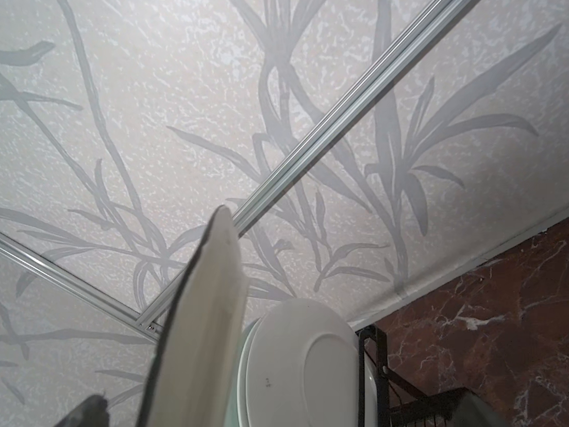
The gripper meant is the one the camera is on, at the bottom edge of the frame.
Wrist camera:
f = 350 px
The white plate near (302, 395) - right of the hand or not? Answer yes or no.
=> Yes
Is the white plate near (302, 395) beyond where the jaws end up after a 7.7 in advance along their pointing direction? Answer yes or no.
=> No
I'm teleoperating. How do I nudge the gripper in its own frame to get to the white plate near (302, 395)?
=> Right 0.7 in, down 7.1 in and forward 5.6 in
